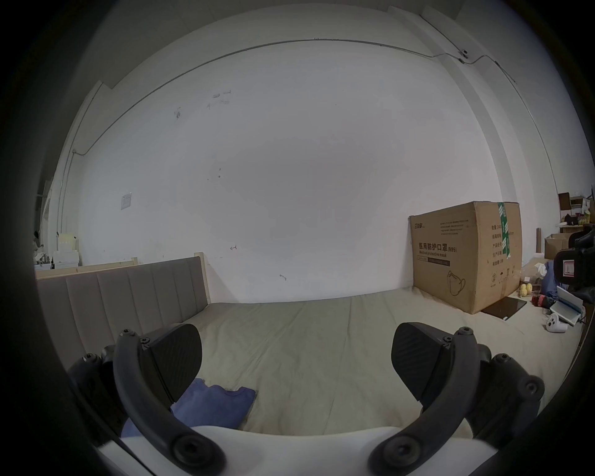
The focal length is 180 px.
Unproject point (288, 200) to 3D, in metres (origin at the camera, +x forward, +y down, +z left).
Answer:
(1.155, -0.254, 0.066)

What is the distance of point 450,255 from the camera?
0.675 meters

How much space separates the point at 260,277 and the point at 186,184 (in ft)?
3.196

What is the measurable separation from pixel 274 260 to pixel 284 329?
1.685 feet

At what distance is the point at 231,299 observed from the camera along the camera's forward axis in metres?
1.183

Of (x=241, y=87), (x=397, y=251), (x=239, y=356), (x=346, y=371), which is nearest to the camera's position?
(x=346, y=371)

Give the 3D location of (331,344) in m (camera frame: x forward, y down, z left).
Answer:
(0.569, 0.394, -0.123)

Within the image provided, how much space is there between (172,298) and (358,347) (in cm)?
95.1

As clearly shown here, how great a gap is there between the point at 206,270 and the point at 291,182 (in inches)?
35.13

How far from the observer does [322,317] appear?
0.828 meters

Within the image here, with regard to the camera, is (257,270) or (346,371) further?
(257,270)

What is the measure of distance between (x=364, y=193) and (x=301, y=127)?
676 millimetres

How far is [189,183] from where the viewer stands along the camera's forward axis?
47.75 inches

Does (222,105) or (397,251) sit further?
(222,105)

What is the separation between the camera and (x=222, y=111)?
3.942 ft

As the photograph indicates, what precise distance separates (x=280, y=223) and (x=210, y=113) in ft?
4.107

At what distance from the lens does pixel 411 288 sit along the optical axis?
993 mm

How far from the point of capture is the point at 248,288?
1.174 metres

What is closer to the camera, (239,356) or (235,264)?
(239,356)

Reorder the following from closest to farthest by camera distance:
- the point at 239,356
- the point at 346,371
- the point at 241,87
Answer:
the point at 346,371 < the point at 239,356 < the point at 241,87

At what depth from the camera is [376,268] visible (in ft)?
3.623

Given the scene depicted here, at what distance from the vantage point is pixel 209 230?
1199mm

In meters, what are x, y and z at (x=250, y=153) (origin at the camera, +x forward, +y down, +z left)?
(1.177, -0.632, 0.354)
